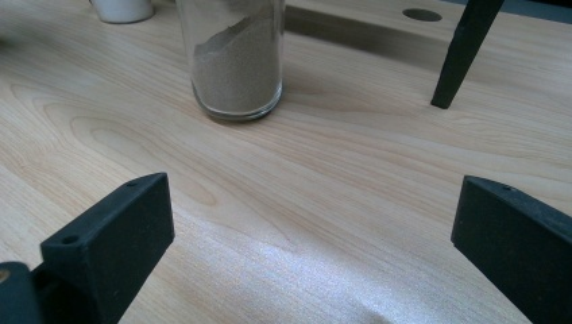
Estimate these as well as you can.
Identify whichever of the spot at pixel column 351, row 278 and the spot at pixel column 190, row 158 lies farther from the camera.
spot at pixel column 190, row 158
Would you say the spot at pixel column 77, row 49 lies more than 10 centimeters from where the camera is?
yep
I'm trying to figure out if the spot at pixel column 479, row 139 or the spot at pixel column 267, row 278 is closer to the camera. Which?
spot at pixel column 267, row 278
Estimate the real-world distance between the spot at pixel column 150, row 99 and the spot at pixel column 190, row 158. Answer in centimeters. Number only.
6.6
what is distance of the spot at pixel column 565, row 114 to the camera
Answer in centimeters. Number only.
20.0
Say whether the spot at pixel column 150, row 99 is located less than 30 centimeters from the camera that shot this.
yep
